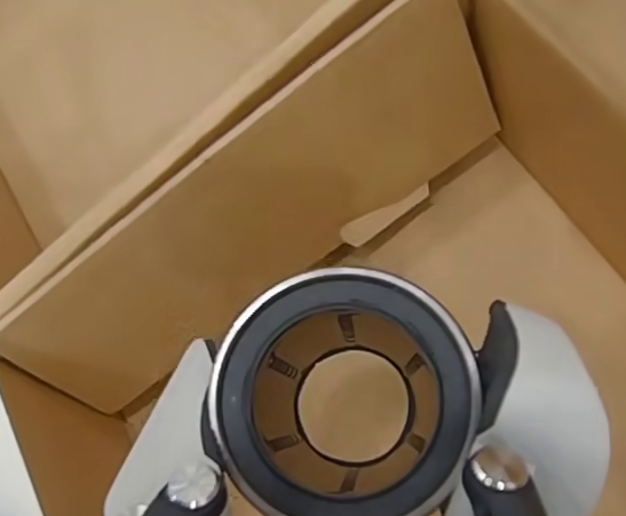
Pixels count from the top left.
The distance between the lens and the point at x=132, y=304 is two hundred four millimetres.
The point at x=197, y=427 and the point at x=132, y=304 sit about one hundred sixteen millimetres from each other.
Looking at the point at x=185, y=89 and the point at x=197, y=427, the camera sits closer to the point at x=197, y=427.
